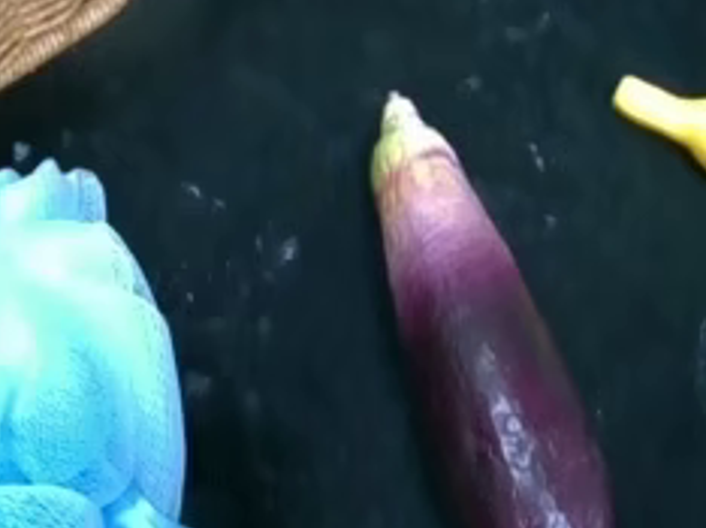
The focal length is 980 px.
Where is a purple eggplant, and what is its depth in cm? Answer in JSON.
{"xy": [523, 466], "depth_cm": 26.0}
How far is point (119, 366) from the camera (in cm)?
19.7
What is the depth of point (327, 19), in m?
0.349
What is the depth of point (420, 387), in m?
0.286
